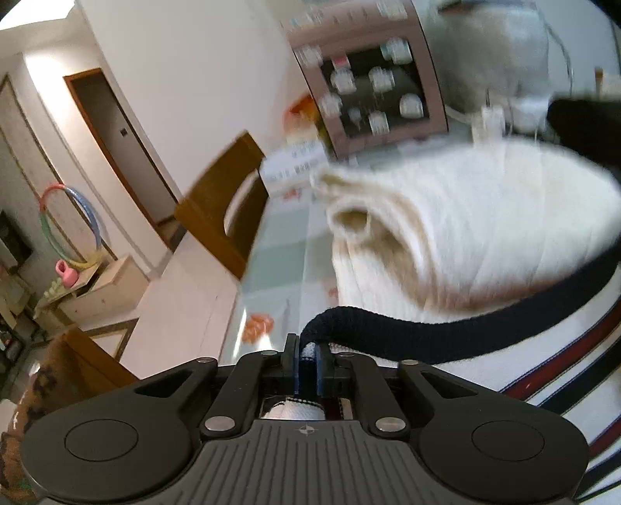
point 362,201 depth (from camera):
24.4 centimetres
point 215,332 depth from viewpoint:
155.2 centimetres
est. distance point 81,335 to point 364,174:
37.4 centimetres
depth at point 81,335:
27.8 centimetres
